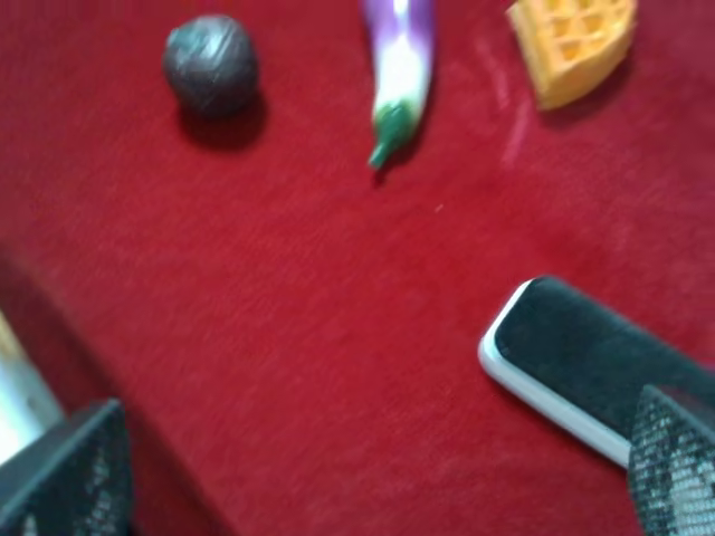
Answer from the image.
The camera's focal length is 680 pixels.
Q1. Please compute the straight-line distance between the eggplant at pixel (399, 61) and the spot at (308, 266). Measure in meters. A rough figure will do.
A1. 0.14 m

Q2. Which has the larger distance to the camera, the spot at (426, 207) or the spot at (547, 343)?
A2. the spot at (426, 207)

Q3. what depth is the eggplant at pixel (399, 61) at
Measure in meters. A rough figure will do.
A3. 0.43 m

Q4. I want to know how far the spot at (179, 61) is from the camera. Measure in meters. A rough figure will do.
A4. 0.41 m

